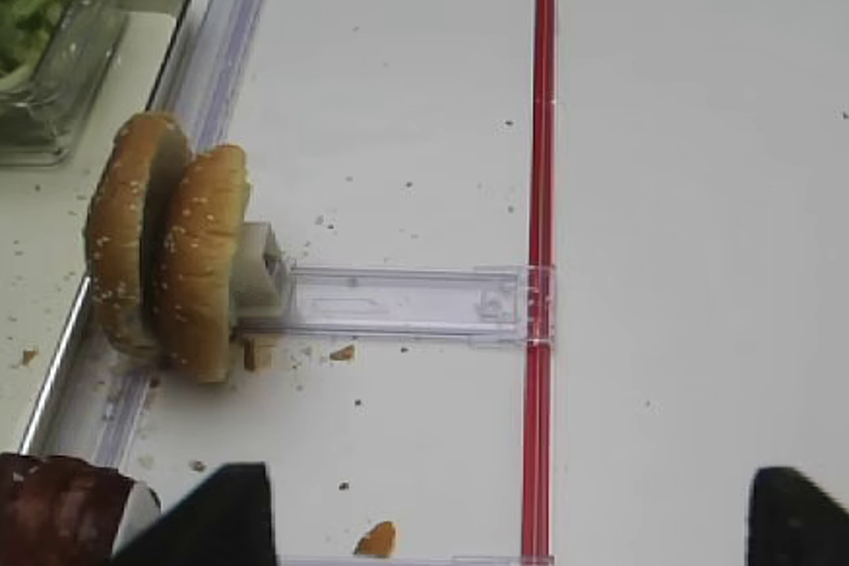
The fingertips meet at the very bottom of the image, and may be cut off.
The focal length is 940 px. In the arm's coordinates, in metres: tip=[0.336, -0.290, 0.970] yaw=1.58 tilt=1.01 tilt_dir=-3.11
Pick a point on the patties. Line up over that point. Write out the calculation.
Patties: at (33, 528)
Spot straight below the gripper: below the image
Offset right in the image ~ -0.146 m
Offset up in the image ~ 0.064 m
Image right, in the arm's axes = (cos(yaw), sin(yaw)) = (cos(1.58), sin(1.58)) = (-0.009, 1.000)
Image up, in the arm's axes = (-sin(yaw), cos(yaw)) = (-1.000, -0.009)
Move = offset right * image right + offset up * image up = -0.146 * (-0.009, 1.000) + 0.064 * (-1.000, -0.009) = (-0.063, -0.147) m
Goal = tip + move = (0.336, -0.290) + (-0.063, -0.147) = (0.273, -0.437) m
Distance to move = sqrt((-0.063)**2 + (-0.147)**2) = 0.160 m
Lined up already (within 0.02 m)? 0.160 >= 0.02, so no
